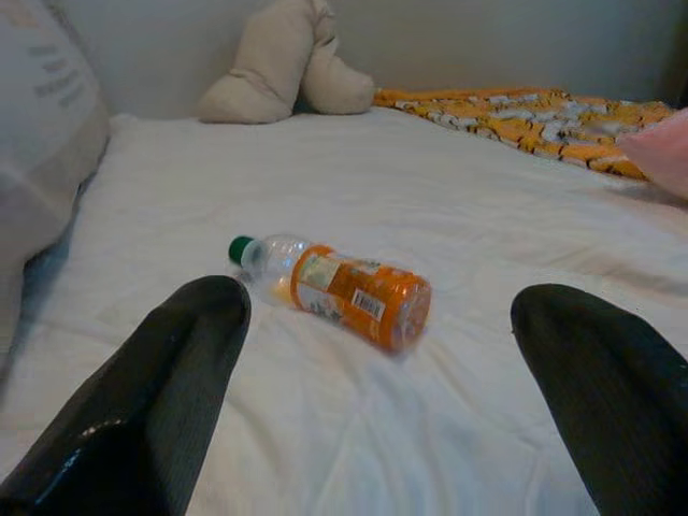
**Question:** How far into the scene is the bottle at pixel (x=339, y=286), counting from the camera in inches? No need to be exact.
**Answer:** 13 inches

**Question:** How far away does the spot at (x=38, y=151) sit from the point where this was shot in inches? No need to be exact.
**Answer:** 17 inches

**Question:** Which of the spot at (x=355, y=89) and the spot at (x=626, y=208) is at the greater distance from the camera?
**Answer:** the spot at (x=355, y=89)

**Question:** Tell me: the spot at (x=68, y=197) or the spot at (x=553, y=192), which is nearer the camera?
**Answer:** the spot at (x=68, y=197)

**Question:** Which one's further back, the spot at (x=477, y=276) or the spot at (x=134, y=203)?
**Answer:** the spot at (x=134, y=203)

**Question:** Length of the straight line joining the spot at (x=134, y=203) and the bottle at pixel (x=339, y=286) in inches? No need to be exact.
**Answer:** 16 inches

